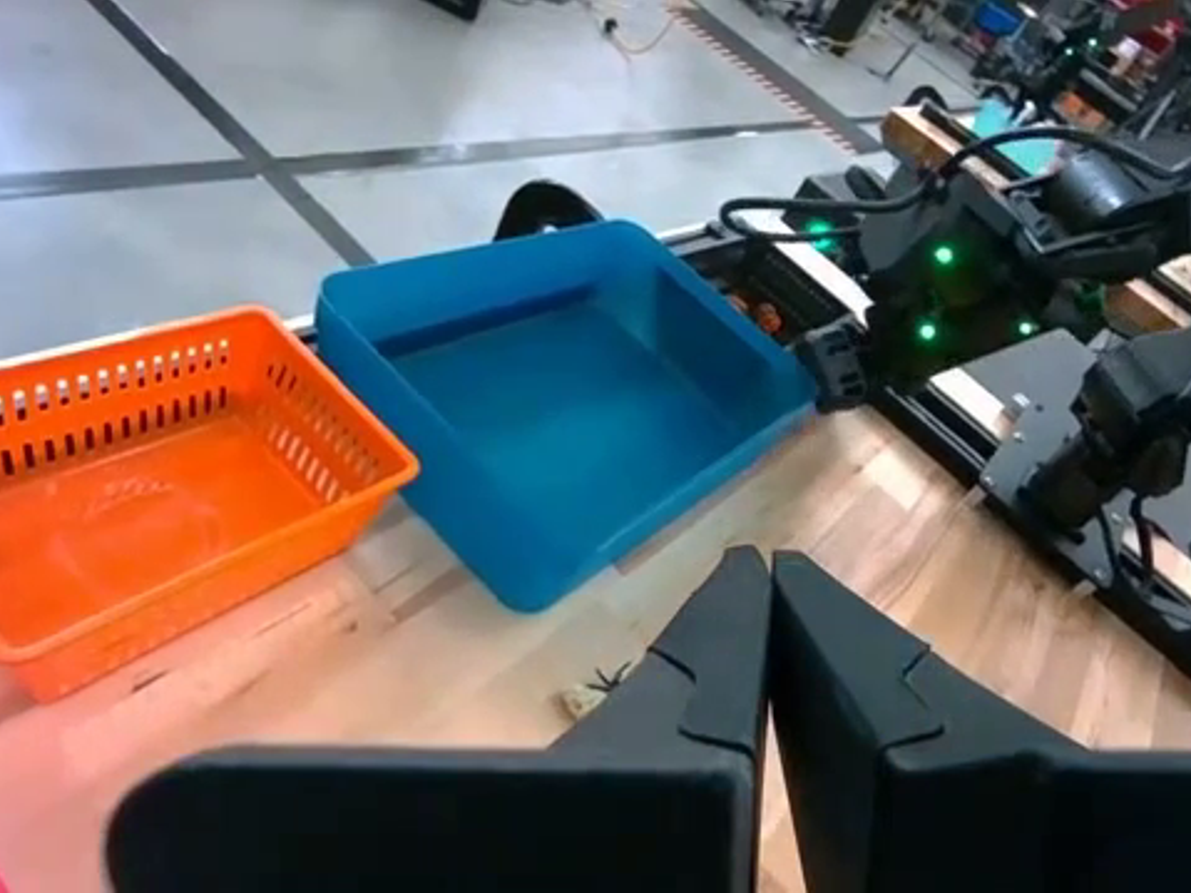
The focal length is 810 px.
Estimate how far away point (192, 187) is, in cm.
174.3
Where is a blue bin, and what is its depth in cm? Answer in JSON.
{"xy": [583, 391], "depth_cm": 51.3}
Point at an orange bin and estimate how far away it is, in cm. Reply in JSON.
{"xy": [140, 471], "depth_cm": 33.6}
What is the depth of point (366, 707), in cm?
31.5
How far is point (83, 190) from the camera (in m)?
1.59
